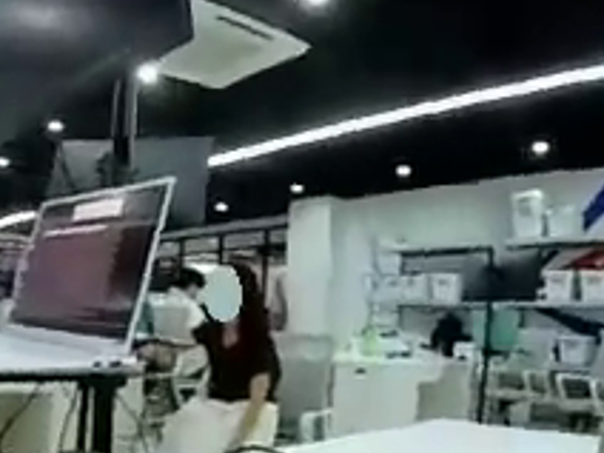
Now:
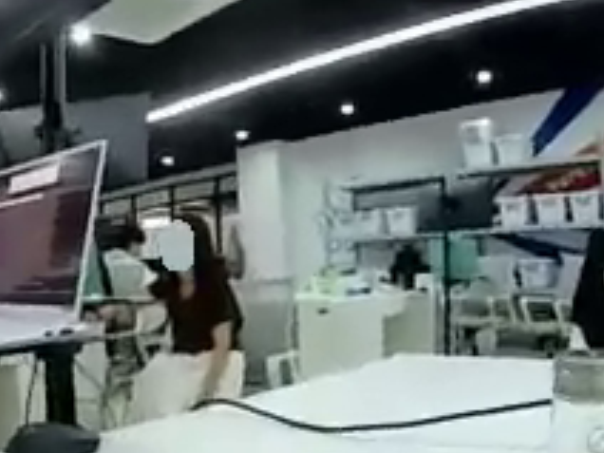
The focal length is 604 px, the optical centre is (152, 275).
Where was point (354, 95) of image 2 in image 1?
[412, 157]
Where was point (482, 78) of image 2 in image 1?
[539, 148]
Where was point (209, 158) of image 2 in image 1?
[263, 208]
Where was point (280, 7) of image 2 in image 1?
[345, 62]
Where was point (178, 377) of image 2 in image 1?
[210, 423]
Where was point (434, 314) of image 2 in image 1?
[470, 384]
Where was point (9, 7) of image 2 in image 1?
[86, 39]
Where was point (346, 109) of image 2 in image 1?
[402, 170]
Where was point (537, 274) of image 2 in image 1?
[575, 352]
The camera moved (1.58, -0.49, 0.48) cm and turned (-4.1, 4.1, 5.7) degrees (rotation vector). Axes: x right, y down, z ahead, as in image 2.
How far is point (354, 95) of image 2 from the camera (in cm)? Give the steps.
Match in image 1: (412, 157)
Lens distortion: too large to triangulate
Depth by eye ≈ 540.4 cm
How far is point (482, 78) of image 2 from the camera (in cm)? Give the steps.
Match in image 1: (539, 148)
Lens distortion: too large to triangulate
Depth by eye ≈ 467.2 cm
